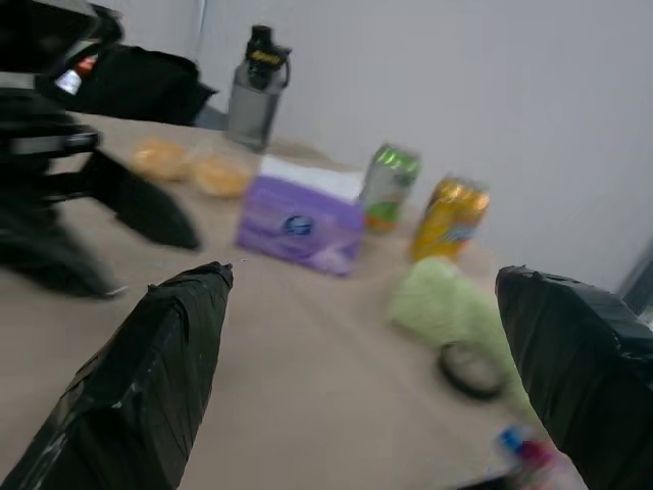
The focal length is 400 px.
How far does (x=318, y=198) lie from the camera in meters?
0.38

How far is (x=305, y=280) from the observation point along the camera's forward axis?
14.29 inches

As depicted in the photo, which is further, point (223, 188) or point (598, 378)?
point (223, 188)

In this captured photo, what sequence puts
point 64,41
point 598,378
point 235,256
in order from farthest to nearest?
point 235,256, point 64,41, point 598,378

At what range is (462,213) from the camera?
0.44 metres

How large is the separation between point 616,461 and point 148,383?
7.1cm

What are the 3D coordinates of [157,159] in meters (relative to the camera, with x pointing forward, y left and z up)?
(0.463, 0.189, 0.098)

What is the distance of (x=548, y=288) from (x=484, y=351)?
259 mm

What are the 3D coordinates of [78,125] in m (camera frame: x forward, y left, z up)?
(0.180, 0.110, 0.054)

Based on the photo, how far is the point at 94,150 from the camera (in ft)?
0.67

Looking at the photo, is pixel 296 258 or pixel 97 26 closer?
pixel 97 26

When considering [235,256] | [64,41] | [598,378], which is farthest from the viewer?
[235,256]

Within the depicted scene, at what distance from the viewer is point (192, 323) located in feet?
0.24

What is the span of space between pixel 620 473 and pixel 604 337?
2.0 centimetres

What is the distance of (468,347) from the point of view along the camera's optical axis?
0.31 m

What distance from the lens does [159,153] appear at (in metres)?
0.47

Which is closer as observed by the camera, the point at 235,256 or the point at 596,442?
the point at 596,442

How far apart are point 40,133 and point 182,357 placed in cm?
15.4

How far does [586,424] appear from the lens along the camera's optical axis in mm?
67

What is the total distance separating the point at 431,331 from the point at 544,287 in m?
0.26

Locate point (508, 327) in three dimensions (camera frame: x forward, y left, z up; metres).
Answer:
(0.092, -0.043, -0.019)

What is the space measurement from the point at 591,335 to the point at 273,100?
0.66 meters

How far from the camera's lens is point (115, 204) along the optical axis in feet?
0.69
